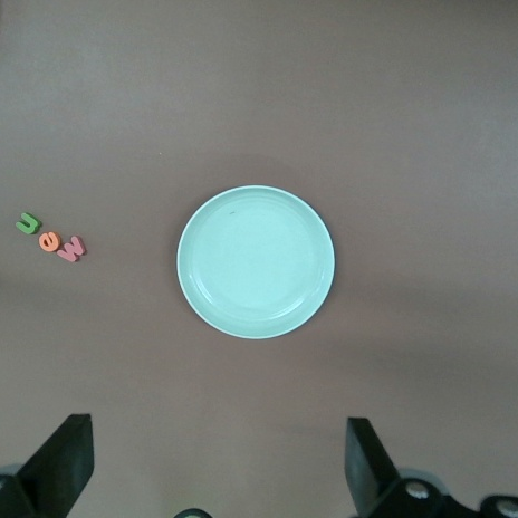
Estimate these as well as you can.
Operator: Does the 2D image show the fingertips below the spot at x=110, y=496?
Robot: No.
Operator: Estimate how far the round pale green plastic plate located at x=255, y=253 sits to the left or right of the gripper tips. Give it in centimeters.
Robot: 1.9cm to the right.
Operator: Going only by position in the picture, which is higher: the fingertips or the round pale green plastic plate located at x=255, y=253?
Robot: The round pale green plastic plate located at x=255, y=253.
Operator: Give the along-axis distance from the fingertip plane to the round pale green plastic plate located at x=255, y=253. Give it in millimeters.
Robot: Approximately 406mm.
